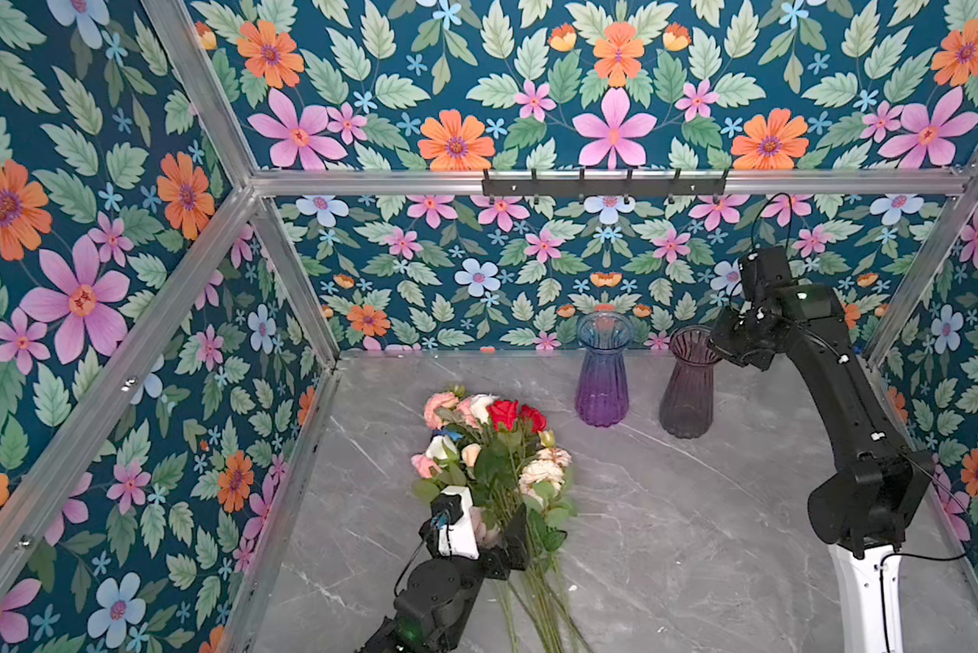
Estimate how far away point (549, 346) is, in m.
1.250
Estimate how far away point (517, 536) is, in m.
0.728
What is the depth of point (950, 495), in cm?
103.0
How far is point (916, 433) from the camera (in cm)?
112.8
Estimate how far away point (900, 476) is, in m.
0.626
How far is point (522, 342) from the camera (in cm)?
124.4
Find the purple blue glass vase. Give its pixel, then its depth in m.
(601, 370), 0.970 m
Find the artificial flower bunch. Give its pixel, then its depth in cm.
(498, 456), 96.7 cm
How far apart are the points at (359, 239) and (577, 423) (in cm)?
52.3
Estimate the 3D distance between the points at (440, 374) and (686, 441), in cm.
52.2
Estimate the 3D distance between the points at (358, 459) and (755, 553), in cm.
72.6
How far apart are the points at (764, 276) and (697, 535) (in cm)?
44.7
